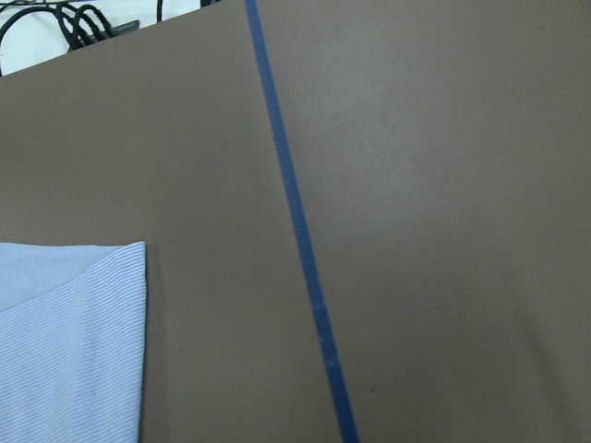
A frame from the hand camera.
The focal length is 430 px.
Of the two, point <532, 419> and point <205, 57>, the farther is point <205, 57>.
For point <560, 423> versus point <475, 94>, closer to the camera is point <560, 423>.
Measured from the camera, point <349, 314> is eleven inches away.
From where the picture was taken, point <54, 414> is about twelve inches away.
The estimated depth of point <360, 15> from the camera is thirteen inches.
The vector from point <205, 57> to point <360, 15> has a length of five inches.
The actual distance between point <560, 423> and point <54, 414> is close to thirteen inches.
